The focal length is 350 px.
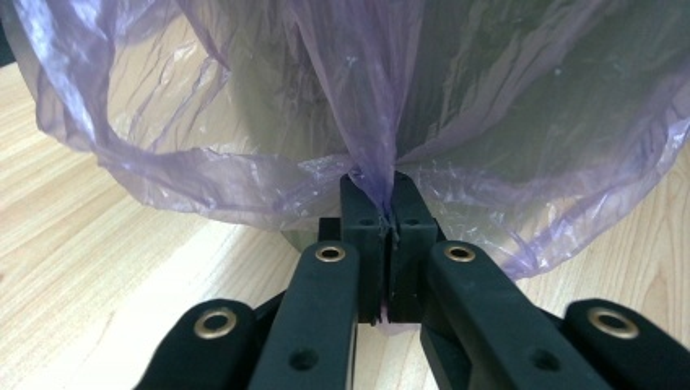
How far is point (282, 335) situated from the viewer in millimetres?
53

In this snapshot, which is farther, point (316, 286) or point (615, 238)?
point (615, 238)

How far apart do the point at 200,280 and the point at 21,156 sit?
15.7 cm

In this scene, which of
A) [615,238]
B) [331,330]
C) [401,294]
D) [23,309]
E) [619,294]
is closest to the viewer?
[331,330]

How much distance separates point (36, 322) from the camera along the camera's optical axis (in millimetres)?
165

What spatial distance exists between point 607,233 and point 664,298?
4.5cm

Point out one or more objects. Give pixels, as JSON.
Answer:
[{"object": "bag", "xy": [246, 98]}]

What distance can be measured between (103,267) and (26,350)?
0.146 feet

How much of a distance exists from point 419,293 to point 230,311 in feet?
0.149

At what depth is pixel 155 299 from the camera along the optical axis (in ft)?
0.578

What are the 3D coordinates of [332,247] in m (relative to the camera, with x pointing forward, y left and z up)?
(0.076, 0.002, -0.012)

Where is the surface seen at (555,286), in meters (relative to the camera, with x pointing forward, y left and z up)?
(0.198, -0.120, -0.053)

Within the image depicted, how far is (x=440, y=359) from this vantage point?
2.80 inches

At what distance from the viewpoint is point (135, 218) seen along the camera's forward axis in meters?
0.204

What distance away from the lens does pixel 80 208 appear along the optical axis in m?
0.206

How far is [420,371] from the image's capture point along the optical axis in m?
0.165

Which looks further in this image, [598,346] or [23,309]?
[23,309]

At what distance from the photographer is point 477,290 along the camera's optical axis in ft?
0.207
